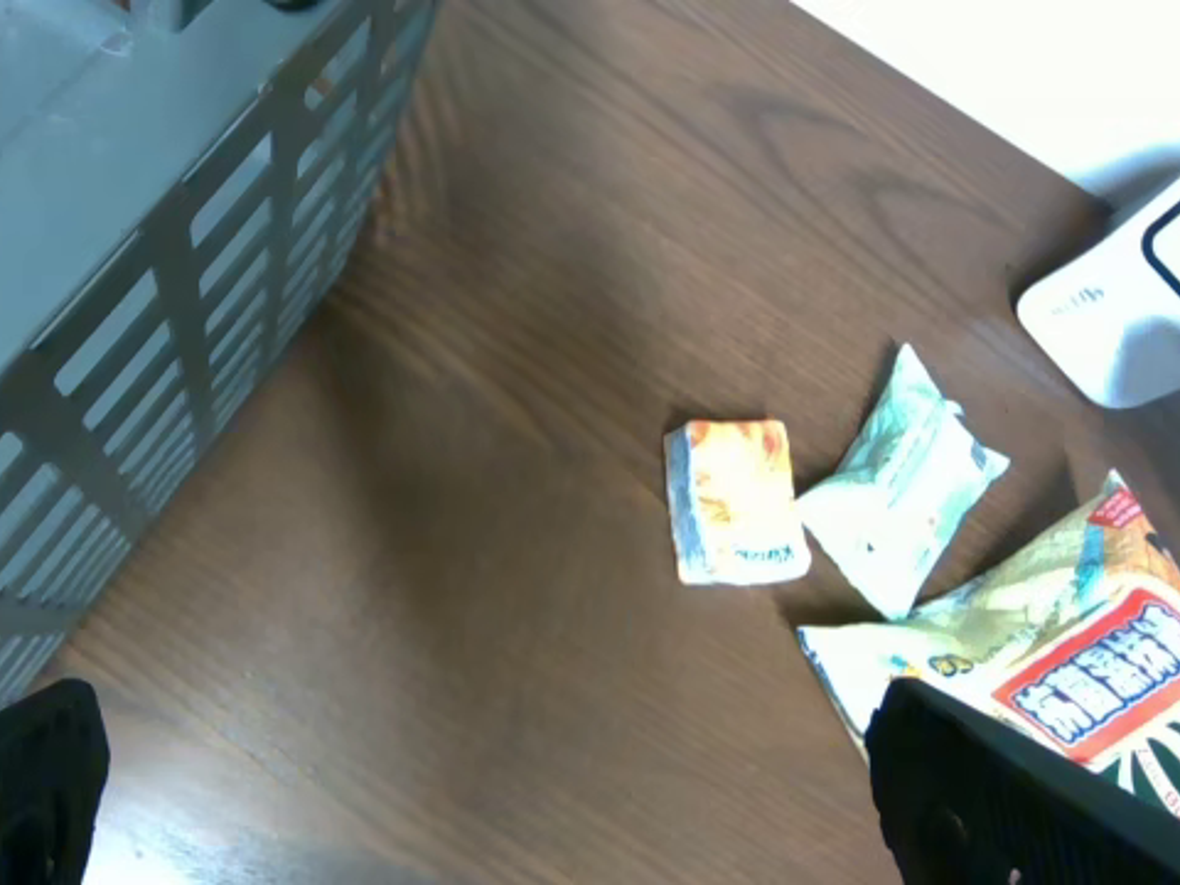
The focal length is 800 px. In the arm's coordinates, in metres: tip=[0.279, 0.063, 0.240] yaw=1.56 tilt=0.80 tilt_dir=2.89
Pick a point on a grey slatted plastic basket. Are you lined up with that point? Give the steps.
Grey slatted plastic basket: pixel (67, 456)
Where the gripper would land if lowered vertically: (331, 711)
Gap right in the picture ≈ -0.066 m
Gap up in the picture ≈ 0.047 m
Picture right, in the arm's axes = (cos(yaw), sin(yaw)) = (cos(1.56), sin(1.56)) = (0.011, 1.000)
Picture up, in the arm's axes = (-sin(yaw), cos(yaw)) = (-1.000, 0.011)
Move = gap right × picture right + gap up × picture up = -0.066 × (0.011, 1.000) + 0.047 × (-1.000, 0.011) = (-0.048, -0.065) m
Goal = tip + move = (0.279, 0.063) + (-0.048, -0.065) = (0.231, -0.002) m
Distance to move = √((-0.048)² + (-0.065)²) = 0.081 m
Lined up (within 0.02 m)? 0.081 ≥ 0.02, so no
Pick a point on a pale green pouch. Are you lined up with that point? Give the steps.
Pale green pouch: pixel (886, 507)
Where the gripper would land if lowered vertically: (331, 711)
Gap right in the picture ≈ 0.247 m
Gap up in the picture ≈ 0.092 m
Picture right, in the arm's axes = (cos(yaw), sin(yaw)) = (cos(1.56), sin(1.56)) = (0.011, 1.000)
Picture up, in the arm's axes = (-sin(yaw), cos(yaw)) = (-1.000, 0.011)
Move = gap right × picture right + gap up × picture up = 0.247 × (0.011, 1.000) + 0.092 × (-1.000, 0.011) = (-0.089, 0.248) m
Goal = tip + move = (0.279, 0.063) + (-0.089, 0.248) = (0.190, 0.311) m
Distance to move = √((-0.089)² + 0.248²) = 0.263 m
Lined up (within 0.02 m)? 0.263 ≥ 0.02, so no
